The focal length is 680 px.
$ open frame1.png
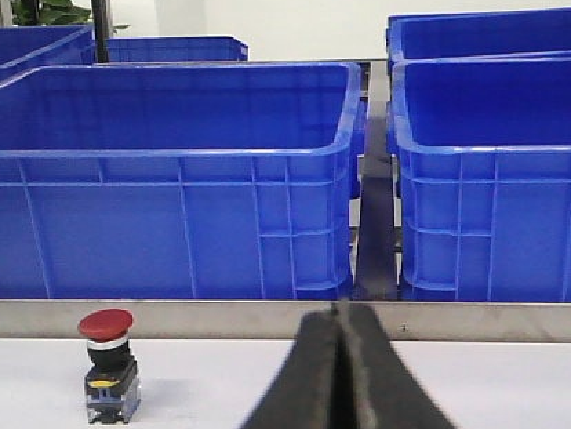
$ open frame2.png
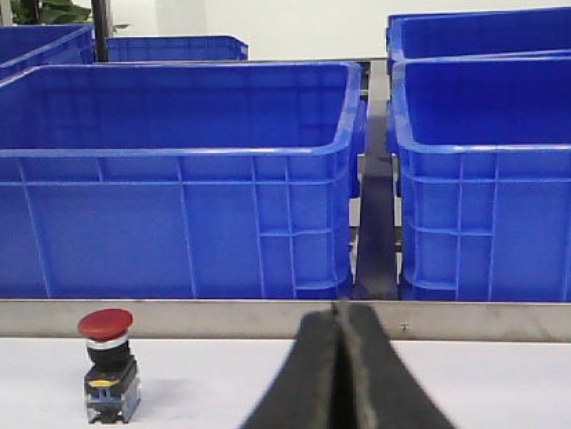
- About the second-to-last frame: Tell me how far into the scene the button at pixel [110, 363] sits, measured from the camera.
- about 50.7 cm
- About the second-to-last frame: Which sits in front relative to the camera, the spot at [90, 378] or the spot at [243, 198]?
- the spot at [90, 378]
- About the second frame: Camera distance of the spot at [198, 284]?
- about 63.3 cm
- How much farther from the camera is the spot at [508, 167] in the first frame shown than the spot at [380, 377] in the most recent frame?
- 44.5 cm
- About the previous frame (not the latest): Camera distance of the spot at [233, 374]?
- about 57.2 cm
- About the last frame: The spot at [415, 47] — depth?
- about 108.4 cm
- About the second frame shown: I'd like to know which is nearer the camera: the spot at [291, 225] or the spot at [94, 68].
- the spot at [291, 225]
